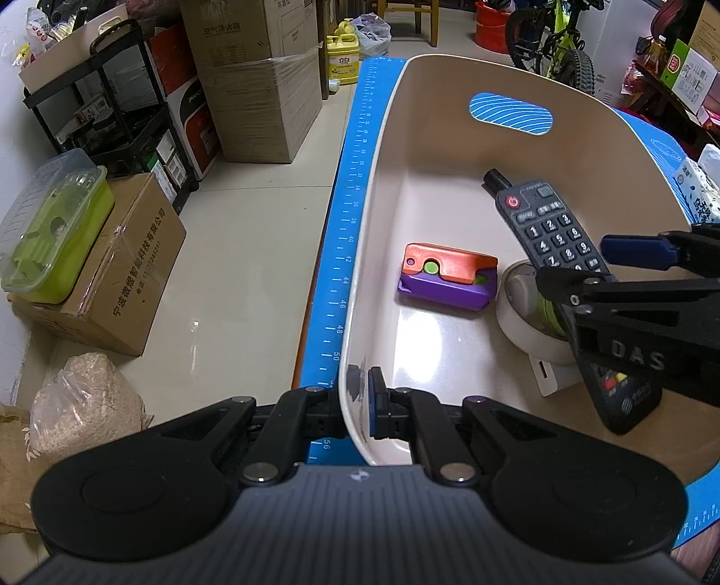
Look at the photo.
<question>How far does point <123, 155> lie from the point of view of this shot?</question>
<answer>approximately 62.9 centimetres</answer>
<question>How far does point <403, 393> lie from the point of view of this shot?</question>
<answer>approximately 10.3 centimetres</answer>
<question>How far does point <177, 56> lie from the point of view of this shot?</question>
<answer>approximately 63.7 centimetres</answer>
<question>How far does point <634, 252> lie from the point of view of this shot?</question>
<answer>approximately 14.1 centimetres</answer>
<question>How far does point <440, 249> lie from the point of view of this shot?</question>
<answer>approximately 23.2 centimetres</answer>
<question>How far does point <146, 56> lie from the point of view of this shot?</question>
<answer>approximately 54.6 centimetres</answer>
